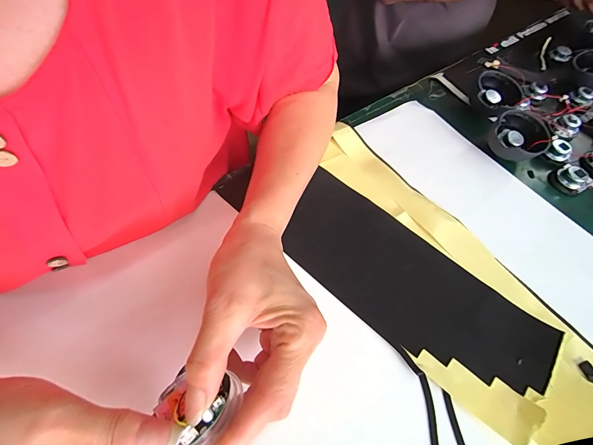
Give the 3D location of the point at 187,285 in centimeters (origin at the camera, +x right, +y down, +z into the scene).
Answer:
(-10.1, 5.7, 27.4)

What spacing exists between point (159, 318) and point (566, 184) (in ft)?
1.518

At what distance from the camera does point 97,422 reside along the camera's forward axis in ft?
0.466

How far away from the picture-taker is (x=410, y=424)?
0.988ft

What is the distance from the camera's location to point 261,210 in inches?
9.06

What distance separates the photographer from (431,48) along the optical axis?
635mm

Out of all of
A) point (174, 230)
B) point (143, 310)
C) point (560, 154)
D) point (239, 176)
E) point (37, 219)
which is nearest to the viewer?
point (37, 219)

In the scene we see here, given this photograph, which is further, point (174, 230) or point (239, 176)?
point (239, 176)

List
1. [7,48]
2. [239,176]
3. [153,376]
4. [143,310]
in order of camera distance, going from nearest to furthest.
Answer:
[7,48] → [153,376] → [143,310] → [239,176]

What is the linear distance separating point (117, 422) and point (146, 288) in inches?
5.37

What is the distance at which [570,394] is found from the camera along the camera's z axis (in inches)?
9.95

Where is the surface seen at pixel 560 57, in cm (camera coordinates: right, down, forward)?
(42.3, -26.8, 52.0)

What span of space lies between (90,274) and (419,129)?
0.419 meters

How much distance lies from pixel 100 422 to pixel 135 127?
0.157 meters

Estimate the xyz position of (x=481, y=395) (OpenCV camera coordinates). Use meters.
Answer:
(0.138, 0.130, 0.240)

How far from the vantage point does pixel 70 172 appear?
17.1 cm

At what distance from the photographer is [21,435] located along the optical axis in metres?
0.128

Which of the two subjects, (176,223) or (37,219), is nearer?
(37,219)

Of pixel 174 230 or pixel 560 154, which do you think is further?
pixel 560 154

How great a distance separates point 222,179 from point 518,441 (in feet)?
1.066

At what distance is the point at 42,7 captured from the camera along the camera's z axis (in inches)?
5.22

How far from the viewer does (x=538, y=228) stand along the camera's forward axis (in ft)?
1.245

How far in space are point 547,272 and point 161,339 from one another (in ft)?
1.423
